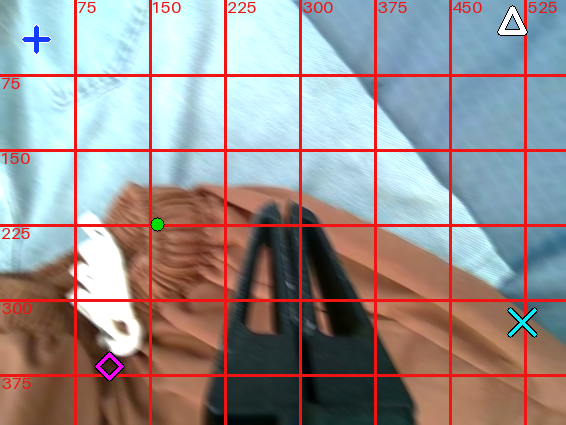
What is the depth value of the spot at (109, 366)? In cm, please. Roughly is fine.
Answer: 25
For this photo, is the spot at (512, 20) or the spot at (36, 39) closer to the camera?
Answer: spot at (512, 20)
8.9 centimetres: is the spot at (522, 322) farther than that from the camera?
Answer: yes
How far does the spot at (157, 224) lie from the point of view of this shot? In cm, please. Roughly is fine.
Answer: 21
